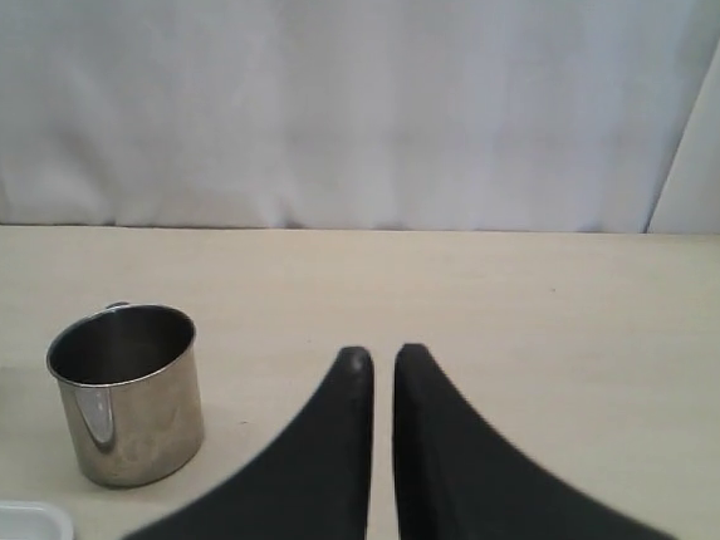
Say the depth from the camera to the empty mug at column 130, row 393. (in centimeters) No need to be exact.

In camera coordinates, the empty mug at column 130, row 393 has a depth of 35cm.

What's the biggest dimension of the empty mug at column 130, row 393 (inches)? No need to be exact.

Along its longest axis, the empty mug at column 130, row 393 measures 4in.

